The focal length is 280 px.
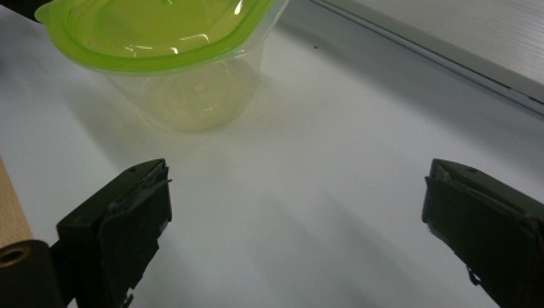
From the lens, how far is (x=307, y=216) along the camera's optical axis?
5.32 inches

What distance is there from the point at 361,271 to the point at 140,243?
92 millimetres

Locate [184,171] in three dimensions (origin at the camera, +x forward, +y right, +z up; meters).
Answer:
(0.152, -0.048, -0.010)

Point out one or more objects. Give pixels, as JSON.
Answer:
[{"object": "tub", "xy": [173, 57]}]

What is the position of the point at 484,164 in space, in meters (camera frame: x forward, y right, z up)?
(0.143, 0.110, -0.006)

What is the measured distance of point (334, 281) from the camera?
0.119 metres

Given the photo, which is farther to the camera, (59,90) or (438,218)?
(59,90)

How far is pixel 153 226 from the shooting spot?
77mm

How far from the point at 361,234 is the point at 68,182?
156mm

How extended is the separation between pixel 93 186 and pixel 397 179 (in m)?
0.161

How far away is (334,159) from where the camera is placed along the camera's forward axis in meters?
0.150

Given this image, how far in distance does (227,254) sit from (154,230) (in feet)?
0.190

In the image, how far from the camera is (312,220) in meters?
0.134

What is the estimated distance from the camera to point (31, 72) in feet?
0.664

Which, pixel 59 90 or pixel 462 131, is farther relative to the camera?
pixel 59 90

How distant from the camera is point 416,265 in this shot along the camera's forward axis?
121 millimetres

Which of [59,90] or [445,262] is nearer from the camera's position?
[445,262]

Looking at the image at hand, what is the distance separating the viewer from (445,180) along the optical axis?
0.267 feet
